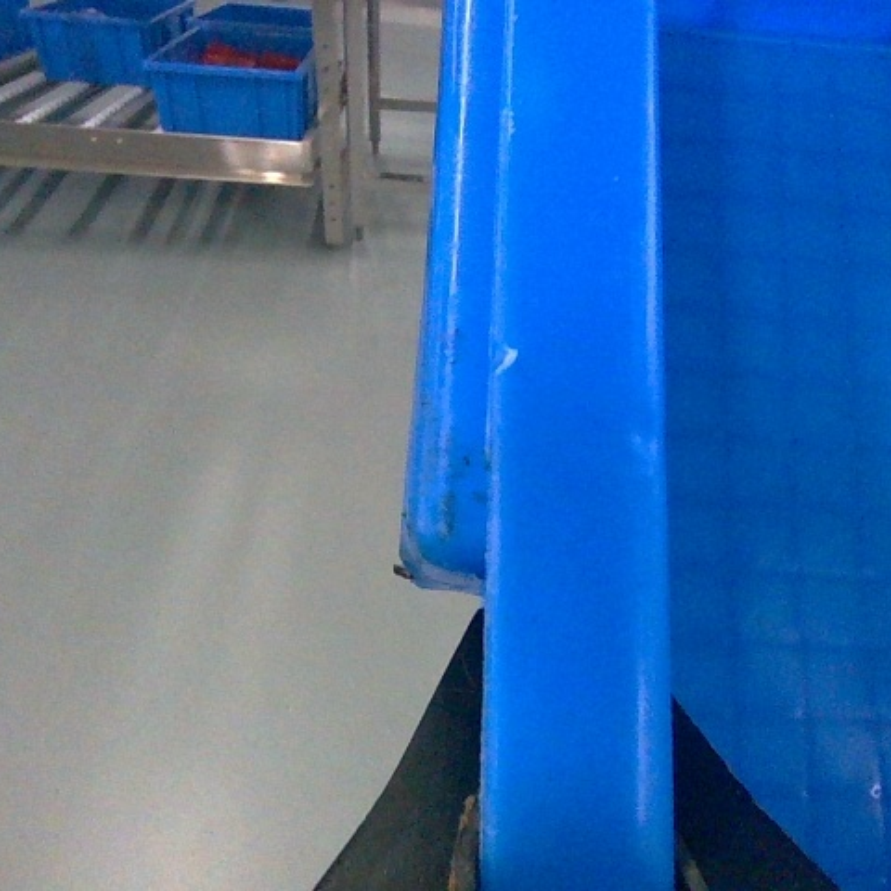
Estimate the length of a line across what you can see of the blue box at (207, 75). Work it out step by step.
Physical size ≈ 35.5 cm
Endpoints: (148, 71), (315, 85)
Apparent size = √((315 - 148)² + (85 - 71)²) = 168 px
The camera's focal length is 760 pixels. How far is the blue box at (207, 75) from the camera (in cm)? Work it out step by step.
Distance from the camera = focal length × physical size / apparent size = 760 × 35.5 / 168 = 160.6 cm
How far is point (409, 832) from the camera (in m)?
0.07
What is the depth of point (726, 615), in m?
0.23
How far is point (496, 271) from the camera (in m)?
0.07
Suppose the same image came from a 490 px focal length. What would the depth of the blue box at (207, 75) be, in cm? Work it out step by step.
Distance from the camera = focal length × physical size / apparent size = 490 × 35.5 / 168 = 103.5 cm
